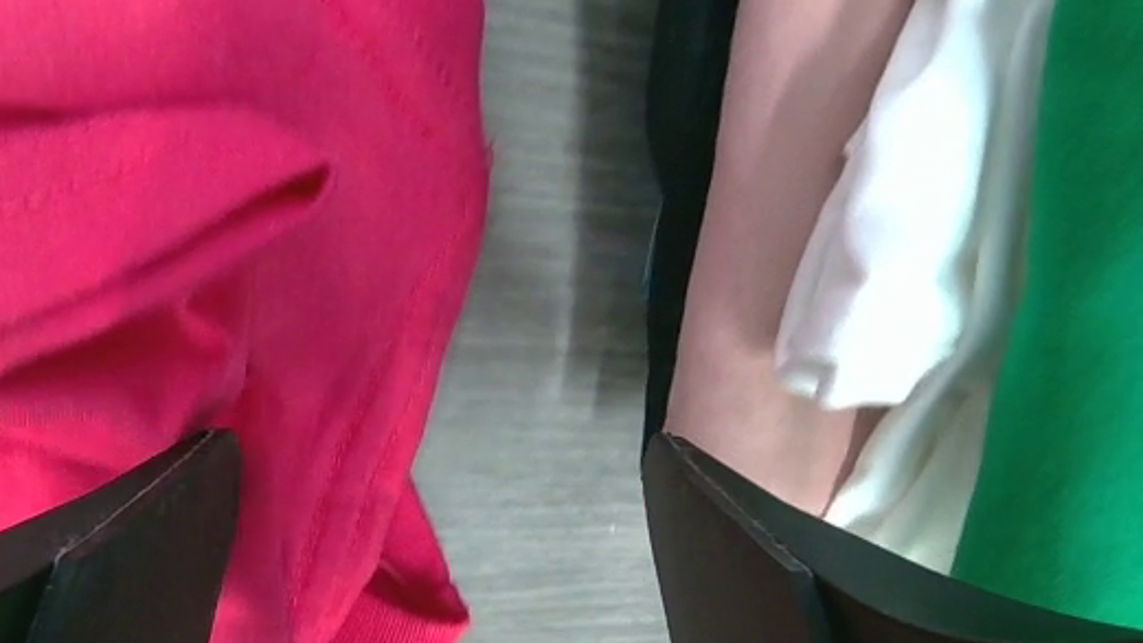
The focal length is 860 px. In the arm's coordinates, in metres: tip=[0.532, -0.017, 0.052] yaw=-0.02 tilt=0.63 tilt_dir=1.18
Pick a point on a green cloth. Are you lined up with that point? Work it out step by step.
Green cloth: pixel (1056, 536)
Going straight down, the gripper lands at: (416, 419)
Error right in the image ≈ 0.064 m
Error up in the image ≈ 0.008 m, ignoring height (the point only appears below the landing spot because of the viewpoint)
Image right, in the arm's axes = (cos(yaw), sin(yaw)) = (cos(-0.02), sin(-0.02)) = (1.000, -0.020)
Image up, in the arm's axes = (-sin(yaw), cos(yaw)) = (0.020, 1.000)
Move = error right × image right + error up × image up = 0.064 × (1.000, -0.020) + 0.008 × (0.020, 1.000) = (0.064, 0.007) m
Goal = tip + move = (0.532, -0.017) + (0.064, 0.007) = (0.596, -0.010) m
Length of the move = √(0.064² + 0.007²) = 0.064 m
Lined up (within 0.02 m)? 0.064 ≥ 0.02, so no
